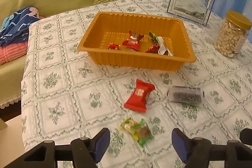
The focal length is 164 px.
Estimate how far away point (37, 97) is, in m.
0.317
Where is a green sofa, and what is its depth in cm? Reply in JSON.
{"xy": [13, 10], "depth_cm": 93.6}
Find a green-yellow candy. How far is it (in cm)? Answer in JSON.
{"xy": [137, 130], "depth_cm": 27.9}
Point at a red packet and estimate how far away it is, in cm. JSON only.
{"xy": [139, 96], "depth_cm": 32.2}
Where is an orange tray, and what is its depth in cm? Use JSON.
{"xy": [99, 40], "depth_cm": 44.7}
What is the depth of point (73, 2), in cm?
118.3
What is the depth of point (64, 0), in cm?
113.1
